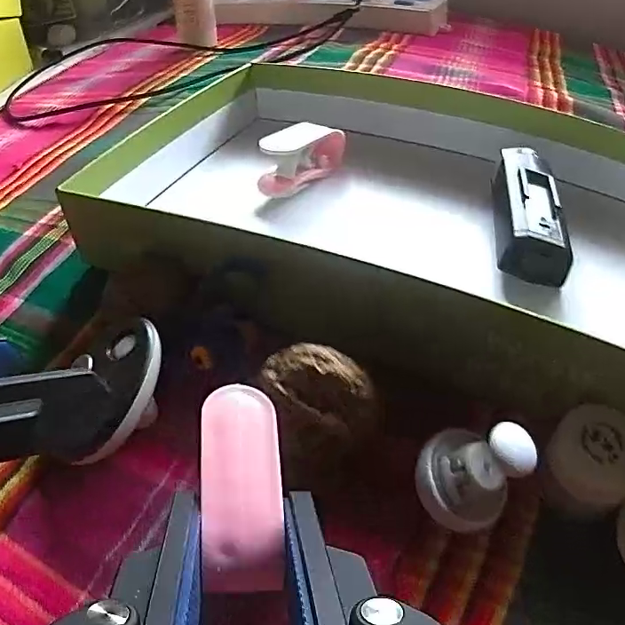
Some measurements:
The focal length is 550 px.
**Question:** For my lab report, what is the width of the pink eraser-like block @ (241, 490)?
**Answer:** The true width of the pink eraser-like block @ (241, 490) is 1.7 centimeters.

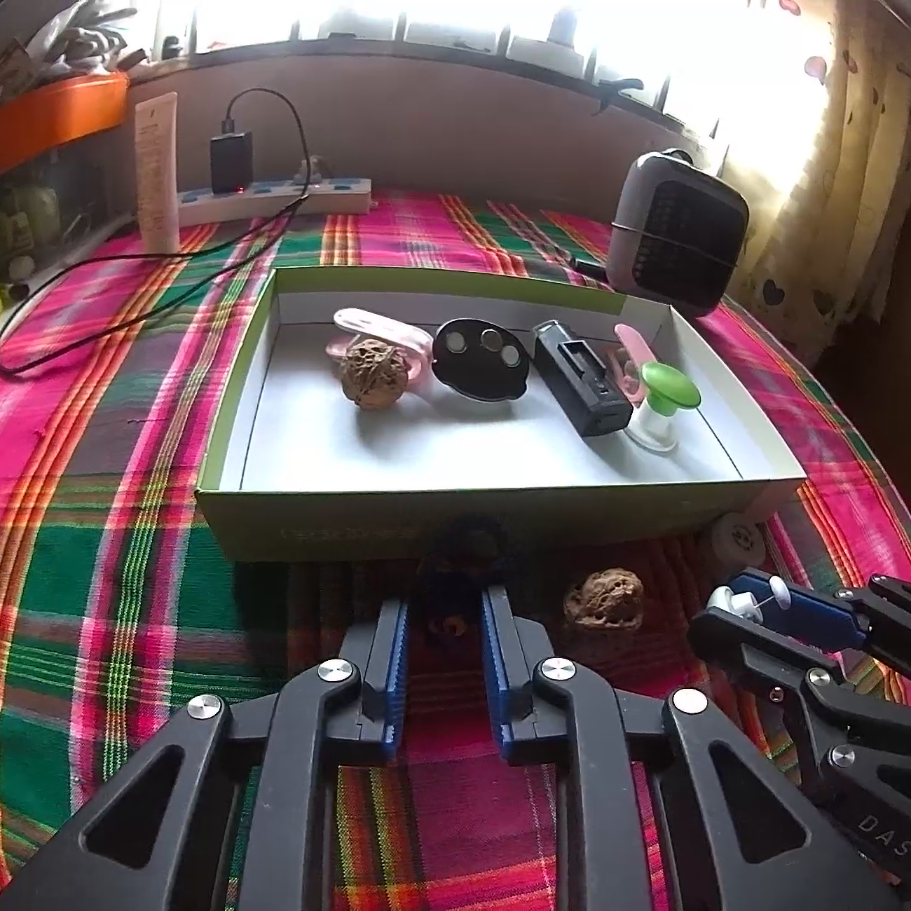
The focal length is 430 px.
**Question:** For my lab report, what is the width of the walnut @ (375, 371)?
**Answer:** The true width of the walnut @ (375, 371) is 2.7 centimeters.

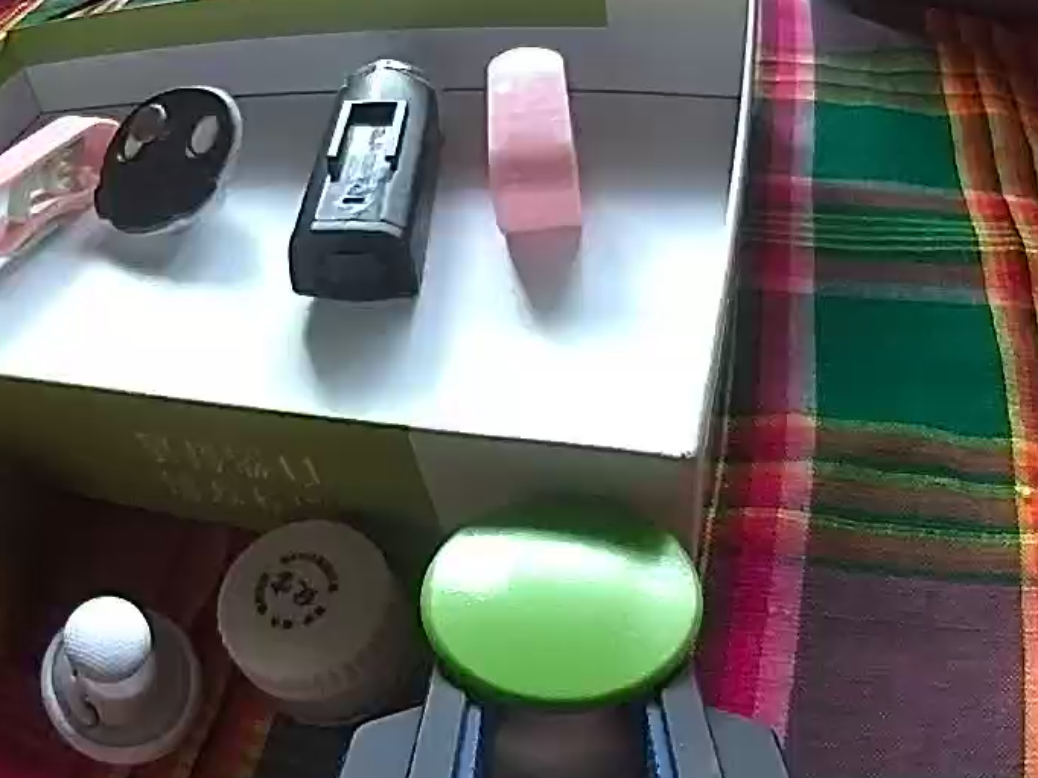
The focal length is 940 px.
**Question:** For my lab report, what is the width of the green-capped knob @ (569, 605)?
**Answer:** The true width of the green-capped knob @ (569, 605) is 3.3 centimeters.

